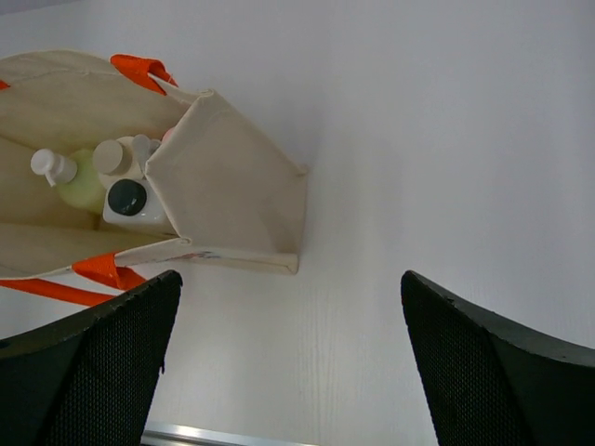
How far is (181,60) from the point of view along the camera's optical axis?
23.23 inches

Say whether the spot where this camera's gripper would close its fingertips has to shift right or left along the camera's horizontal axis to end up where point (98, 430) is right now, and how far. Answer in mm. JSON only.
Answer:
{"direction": "left", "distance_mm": 45}

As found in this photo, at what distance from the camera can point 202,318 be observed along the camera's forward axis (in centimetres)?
49.6

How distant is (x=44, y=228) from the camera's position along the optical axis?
41.1 cm

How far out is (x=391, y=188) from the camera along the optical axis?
1.537 ft

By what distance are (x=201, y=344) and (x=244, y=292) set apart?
0.299ft

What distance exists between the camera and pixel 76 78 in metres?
0.319

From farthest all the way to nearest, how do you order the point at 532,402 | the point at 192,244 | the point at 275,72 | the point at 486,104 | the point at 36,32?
the point at 36,32 → the point at 275,72 → the point at 486,104 → the point at 192,244 → the point at 532,402

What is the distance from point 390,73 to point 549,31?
202 mm

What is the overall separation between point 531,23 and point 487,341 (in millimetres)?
546

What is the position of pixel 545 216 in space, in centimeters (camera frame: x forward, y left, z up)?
(41.9, -28.8, 1.1)

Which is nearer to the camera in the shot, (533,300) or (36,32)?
(533,300)

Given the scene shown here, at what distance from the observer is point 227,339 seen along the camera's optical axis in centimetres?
48.2

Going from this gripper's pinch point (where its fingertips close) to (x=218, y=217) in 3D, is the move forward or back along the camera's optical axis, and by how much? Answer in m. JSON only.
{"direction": "forward", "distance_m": 0.159}

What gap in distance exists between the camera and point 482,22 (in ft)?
1.581

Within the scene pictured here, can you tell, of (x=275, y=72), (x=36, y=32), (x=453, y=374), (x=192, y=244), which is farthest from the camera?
(x=36, y=32)

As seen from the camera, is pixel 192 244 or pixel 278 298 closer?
pixel 192 244

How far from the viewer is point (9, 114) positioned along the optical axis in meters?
0.356

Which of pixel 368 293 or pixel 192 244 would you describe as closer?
pixel 192 244

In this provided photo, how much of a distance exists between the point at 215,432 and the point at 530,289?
419 mm

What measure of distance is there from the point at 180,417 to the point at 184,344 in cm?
9.3

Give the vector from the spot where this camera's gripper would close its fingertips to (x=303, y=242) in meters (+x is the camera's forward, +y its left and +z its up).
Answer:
(0.334, -0.012, -0.001)

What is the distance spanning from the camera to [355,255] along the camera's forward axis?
463 mm

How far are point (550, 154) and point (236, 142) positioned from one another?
1.225 ft

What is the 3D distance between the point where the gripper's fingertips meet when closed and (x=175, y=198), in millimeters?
146

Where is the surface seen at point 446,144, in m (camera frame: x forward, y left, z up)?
(0.462, -0.190, 0.104)

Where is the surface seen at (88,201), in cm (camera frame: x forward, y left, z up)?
(44.3, 25.6, 3.1)
